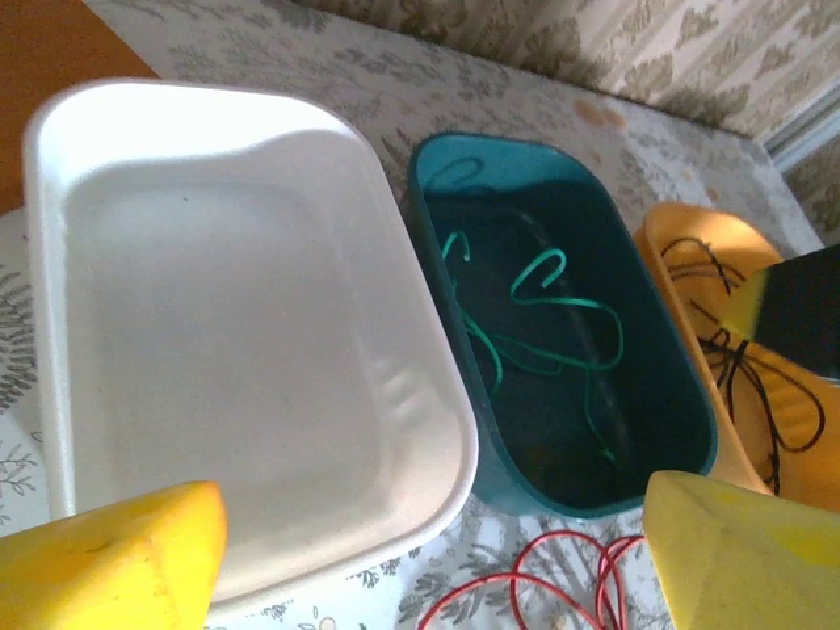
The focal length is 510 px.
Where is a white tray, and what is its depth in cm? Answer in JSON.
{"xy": [240, 334], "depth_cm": 27.6}
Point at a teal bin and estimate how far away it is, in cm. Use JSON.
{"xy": [561, 456], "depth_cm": 32.5}
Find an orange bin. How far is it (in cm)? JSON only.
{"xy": [696, 298], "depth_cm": 46.1}
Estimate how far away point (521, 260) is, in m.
0.393
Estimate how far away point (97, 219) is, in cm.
27.0
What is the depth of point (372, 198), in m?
0.285
